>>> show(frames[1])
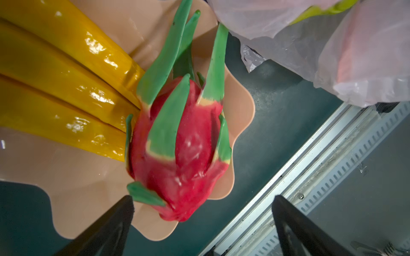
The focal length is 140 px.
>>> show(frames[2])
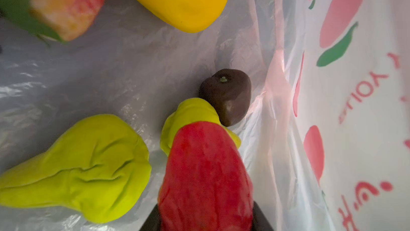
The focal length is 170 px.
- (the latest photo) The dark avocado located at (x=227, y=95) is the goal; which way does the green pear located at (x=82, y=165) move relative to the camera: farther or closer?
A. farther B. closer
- A
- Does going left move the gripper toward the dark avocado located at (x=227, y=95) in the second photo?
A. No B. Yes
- A
